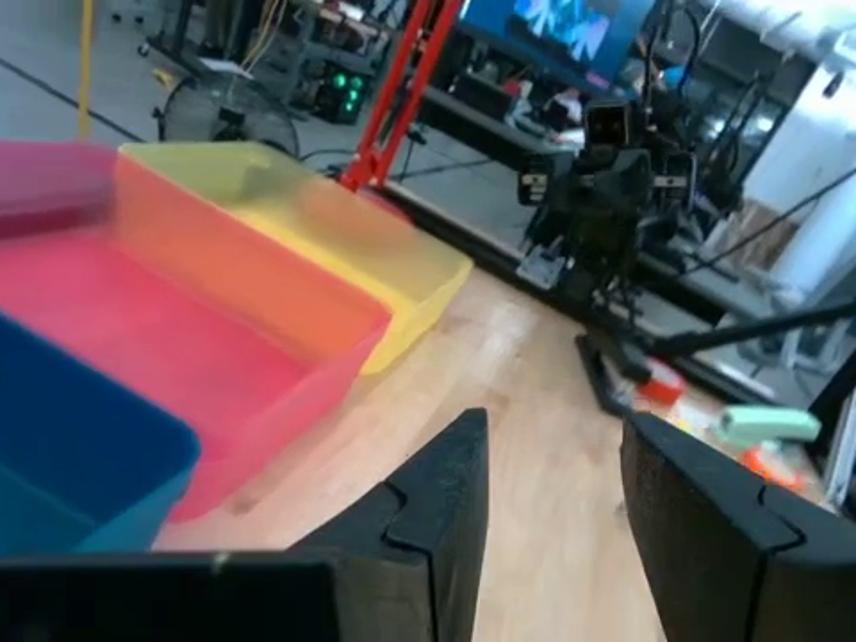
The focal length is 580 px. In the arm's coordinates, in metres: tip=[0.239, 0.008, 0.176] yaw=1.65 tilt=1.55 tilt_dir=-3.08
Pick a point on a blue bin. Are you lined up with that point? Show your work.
Blue bin: pixel (59, 460)
Spot straight below the gripper: below the image
Offset right in the image ≈ -0.137 m
Offset up in the image ≈ 0.108 m
Image right, in the arm's axes = (cos(yaw), sin(yaw)) = (cos(1.65), sin(1.65)) = (-0.079, 0.997)
Image up, in the arm's axes = (-sin(yaw), cos(yaw)) = (-0.997, -0.079)
Move = offset right * image right + offset up * image up = -0.137 * (-0.079, 0.997) + 0.108 * (-0.997, -0.079) = (-0.097, -0.145) m
Target = tip + move = (0.239, 0.008) + (-0.097, -0.145) = (0.142, -0.137) m
Length of the move = sqrt((-0.097)^2 + (-0.145)^2) = 0.174 m
Lined up (within 0.02 m)? 0.174 >= 0.02, so no
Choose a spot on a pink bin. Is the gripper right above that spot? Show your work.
Pink bin: pixel (115, 264)
Spot straight below the gripper: below the image
Offset right in the image ≈ -0.233 m
Offset up in the image ≈ 0.305 m
Image right, in the arm's axes = (cos(yaw), sin(yaw)) = (cos(1.65), sin(1.65)) = (-0.079, 0.997)
Image up, in the arm's axes = (-sin(yaw), cos(yaw)) = (-0.997, -0.079)
Move = offset right * image right + offset up * image up = -0.233 * (-0.079, 0.997) + 0.305 * (-0.997, -0.079) = (-0.286, -0.256) m
Target = tip + move = (0.239, 0.008) + (-0.286, -0.256) = (-0.047, -0.248) m
Length of the move = sqrt((-0.286)^2 + (-0.256)^2) = 0.384 m
Lined up (within 0.02 m)? 0.384 >= 0.02, so no
